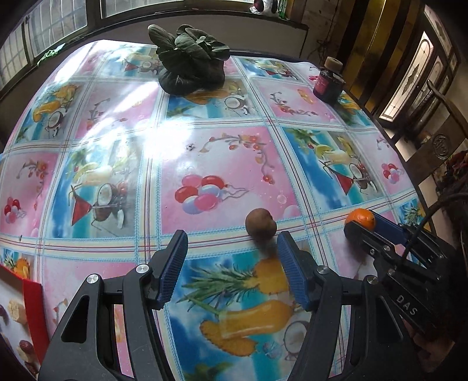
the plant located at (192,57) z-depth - 21.9 centimeters
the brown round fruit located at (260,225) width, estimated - 2.2 centimeters
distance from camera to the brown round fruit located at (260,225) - 13.2 centimeters
